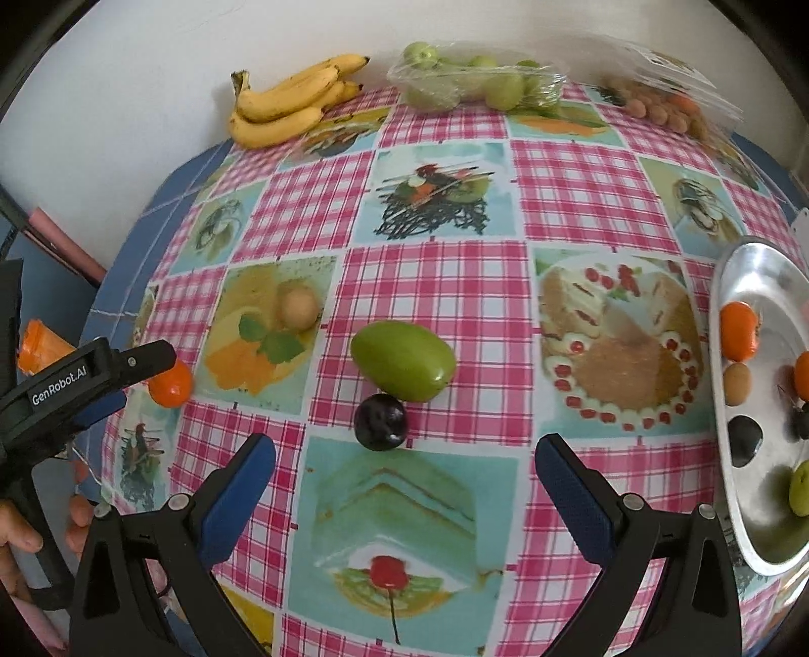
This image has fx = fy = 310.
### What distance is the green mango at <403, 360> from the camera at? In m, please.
0.137 m

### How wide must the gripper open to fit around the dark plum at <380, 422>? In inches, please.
1.0 in

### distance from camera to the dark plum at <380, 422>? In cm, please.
13.9 cm

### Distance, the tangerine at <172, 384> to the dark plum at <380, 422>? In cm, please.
16.6 cm

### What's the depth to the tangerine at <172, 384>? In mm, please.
182 mm

